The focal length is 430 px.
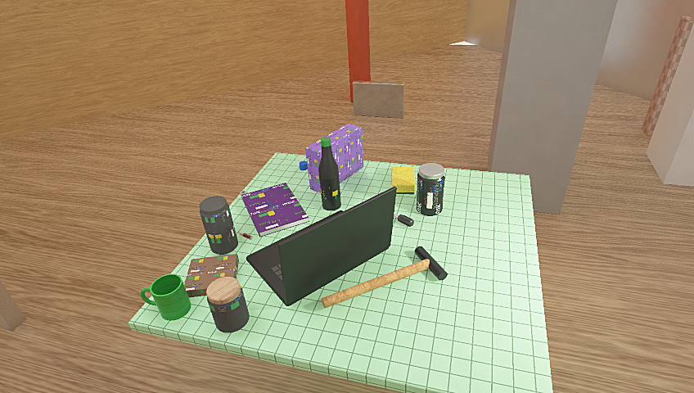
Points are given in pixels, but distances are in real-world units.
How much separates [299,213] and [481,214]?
0.542 m

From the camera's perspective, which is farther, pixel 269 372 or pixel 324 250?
pixel 269 372

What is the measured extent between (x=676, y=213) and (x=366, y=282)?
82.30 inches

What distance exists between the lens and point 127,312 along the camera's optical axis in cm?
191.7

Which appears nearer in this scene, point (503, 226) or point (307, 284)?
point (307, 284)

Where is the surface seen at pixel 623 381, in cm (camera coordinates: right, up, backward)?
(96.8, -65.0, -151.6)

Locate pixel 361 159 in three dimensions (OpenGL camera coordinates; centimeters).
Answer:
(5.0, 13.1, -151.6)

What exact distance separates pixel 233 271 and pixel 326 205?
36.0 cm

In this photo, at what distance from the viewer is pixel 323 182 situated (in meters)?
1.283

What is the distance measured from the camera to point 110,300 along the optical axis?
1981mm

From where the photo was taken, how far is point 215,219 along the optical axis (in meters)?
1.119

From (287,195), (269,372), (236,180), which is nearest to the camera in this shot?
(287,195)

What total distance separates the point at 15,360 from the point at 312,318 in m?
1.505

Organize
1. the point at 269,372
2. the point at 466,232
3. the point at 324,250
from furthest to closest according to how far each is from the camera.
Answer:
the point at 269,372, the point at 466,232, the point at 324,250

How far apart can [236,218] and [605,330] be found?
4.842ft

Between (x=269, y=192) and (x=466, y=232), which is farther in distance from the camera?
(x=269, y=192)

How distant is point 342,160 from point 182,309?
26.73 inches

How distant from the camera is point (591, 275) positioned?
1.941 meters

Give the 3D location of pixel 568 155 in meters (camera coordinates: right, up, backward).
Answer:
(1.088, 0.203, -2.125)

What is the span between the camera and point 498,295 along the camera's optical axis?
1.015 metres

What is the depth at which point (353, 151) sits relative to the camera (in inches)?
57.58

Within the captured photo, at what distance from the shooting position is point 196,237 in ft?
7.672

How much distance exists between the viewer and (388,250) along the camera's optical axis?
1.169 m
